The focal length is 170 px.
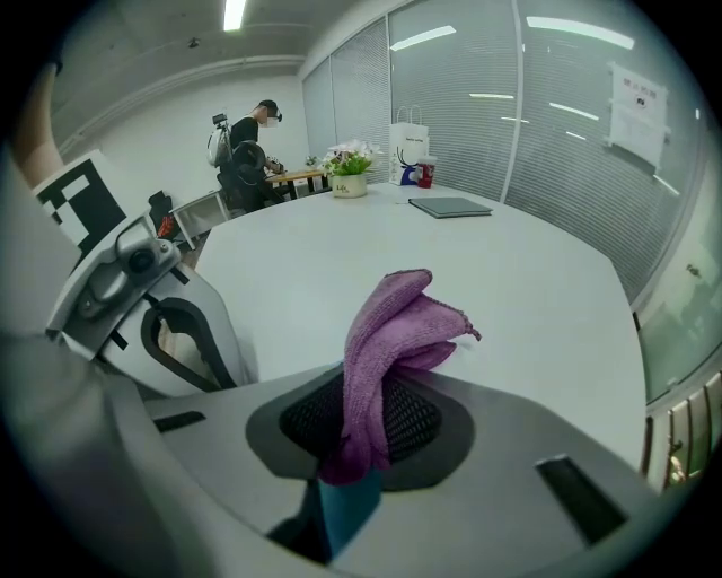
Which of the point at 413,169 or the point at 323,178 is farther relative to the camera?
the point at 323,178

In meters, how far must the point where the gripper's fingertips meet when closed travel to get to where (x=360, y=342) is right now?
0.024

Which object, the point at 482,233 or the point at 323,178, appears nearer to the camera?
the point at 482,233

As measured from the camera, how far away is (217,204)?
2258 millimetres

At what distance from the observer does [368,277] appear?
0.747 feet

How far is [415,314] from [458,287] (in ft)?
0.462

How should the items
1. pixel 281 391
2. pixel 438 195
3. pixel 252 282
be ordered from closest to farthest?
pixel 281 391, pixel 252 282, pixel 438 195

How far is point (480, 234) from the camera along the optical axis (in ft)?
1.077

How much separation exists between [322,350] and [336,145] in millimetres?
2832

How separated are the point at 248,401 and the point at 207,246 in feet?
1.752

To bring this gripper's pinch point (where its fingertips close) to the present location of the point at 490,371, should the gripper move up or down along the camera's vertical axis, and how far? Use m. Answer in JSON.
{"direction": "down", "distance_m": 0.024}

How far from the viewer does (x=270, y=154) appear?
2.417 m

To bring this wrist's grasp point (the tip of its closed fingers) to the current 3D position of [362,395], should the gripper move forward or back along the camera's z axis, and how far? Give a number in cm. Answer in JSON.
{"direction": "back", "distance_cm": 3.2}

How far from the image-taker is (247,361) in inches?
5.45

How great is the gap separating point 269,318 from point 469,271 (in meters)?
0.277

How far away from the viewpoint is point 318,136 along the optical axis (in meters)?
2.289

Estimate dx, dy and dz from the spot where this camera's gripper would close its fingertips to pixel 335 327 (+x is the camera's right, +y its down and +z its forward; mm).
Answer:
(-20, -9, 61)

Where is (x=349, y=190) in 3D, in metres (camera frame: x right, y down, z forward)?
(-0.048, -0.337, 0.561)

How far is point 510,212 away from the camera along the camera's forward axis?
0.479m

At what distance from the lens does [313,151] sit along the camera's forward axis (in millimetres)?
2641

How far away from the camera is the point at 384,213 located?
42.7cm

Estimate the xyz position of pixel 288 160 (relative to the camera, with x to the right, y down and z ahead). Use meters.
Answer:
(-1.406, -2.340, 2.651)

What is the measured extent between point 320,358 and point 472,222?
45.8 cm

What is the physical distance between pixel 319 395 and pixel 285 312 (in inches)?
5.30

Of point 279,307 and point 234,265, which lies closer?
point 279,307

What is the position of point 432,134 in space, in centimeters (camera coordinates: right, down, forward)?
(56.1, -120.5, 104.9)

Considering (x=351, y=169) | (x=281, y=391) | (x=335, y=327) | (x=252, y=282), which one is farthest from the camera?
(x=351, y=169)
